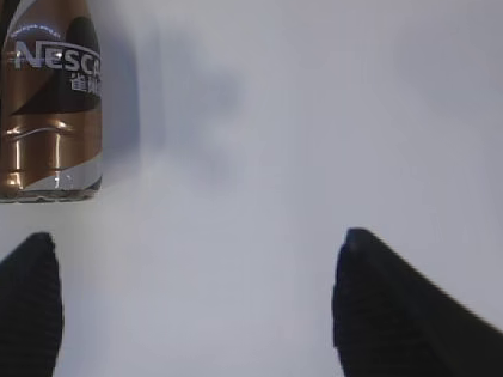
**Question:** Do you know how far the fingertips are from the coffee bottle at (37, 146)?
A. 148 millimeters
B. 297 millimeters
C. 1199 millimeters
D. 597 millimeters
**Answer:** A. 148 millimeters

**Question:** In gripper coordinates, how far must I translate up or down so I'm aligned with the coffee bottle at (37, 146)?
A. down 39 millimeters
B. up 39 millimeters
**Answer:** A. down 39 millimeters

